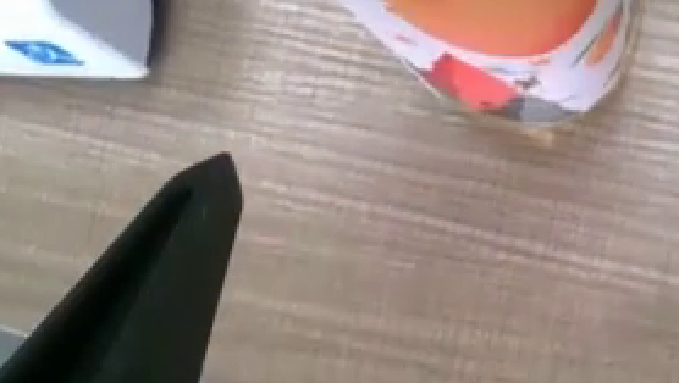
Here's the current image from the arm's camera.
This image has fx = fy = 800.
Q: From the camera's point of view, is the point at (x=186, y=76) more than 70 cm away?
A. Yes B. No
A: B
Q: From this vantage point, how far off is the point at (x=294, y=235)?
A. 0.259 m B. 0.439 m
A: A
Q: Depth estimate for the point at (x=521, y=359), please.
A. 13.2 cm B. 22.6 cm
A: B
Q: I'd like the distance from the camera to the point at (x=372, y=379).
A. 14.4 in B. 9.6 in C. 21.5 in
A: B
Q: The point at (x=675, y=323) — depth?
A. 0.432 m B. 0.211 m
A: B
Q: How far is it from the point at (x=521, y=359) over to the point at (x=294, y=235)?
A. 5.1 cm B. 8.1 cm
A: B
